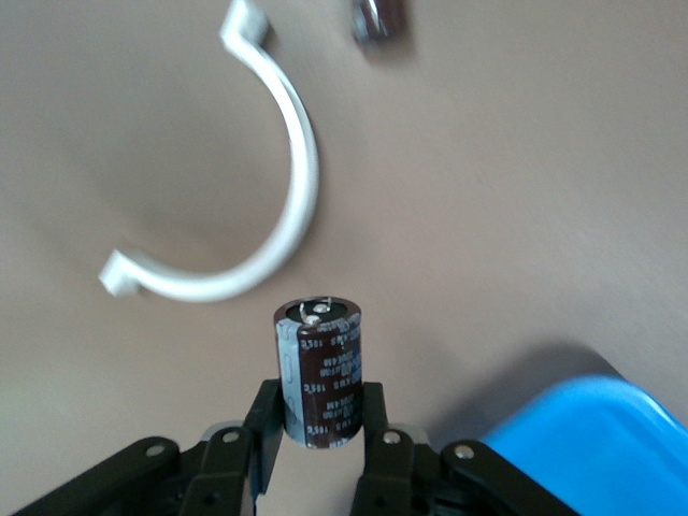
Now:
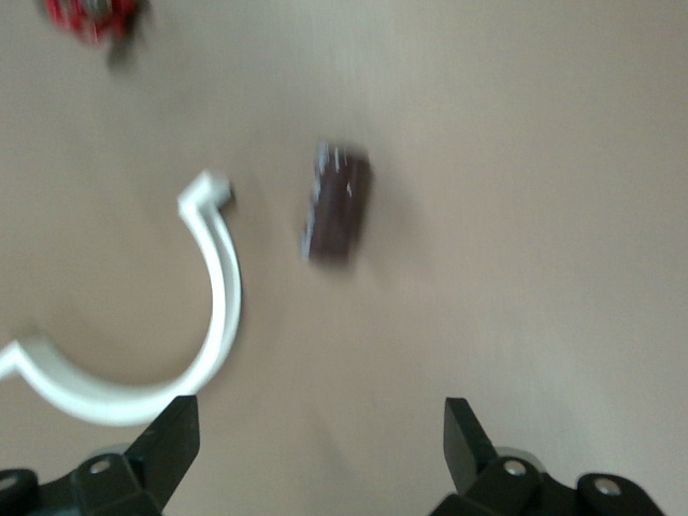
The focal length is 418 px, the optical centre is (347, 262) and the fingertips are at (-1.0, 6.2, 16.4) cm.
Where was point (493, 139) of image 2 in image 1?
out of view
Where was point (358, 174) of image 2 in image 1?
out of view
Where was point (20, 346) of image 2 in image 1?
[122, 254]
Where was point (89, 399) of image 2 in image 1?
[201, 282]
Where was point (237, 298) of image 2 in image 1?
[308, 129]
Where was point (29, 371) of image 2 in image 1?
[139, 275]
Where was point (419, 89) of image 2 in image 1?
out of view
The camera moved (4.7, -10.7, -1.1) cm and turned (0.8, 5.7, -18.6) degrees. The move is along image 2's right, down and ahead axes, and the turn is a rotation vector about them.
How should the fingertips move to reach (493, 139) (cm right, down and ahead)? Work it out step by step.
Match in image 1: out of view, so can't triangulate
Depth by eye ~ 23.1 cm
Right of the camera ~ 8.2 cm
Down from the camera ~ -6.9 cm
Offset = (right, down, depth) - fingertips = (8.2, -6.9, 23.1) - (-1.0, 6.2, 16.4) = (9.2, -13.1, 6.7) cm
Would the fingertips close on that exact spot? no
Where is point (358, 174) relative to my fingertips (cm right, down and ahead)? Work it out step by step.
Match in image 1: out of view, so can't triangulate
Depth by eye ~ 22.4 cm
Right of the camera = (x - centre x) * depth / focal length = (358 - 347) * 22.4 / 418 = 0.6 cm
Down from the camera = (y - centre y) * depth / focal length = (174 - 262) * 22.4 / 418 = -4.7 cm
Offset = (right, down, depth) - fingertips = (0.6, -4.7, 22.4) - (-1.0, 6.2, 16.4) = (1.6, -10.9, 6.0) cm
Would the fingertips close on that exact spot? no
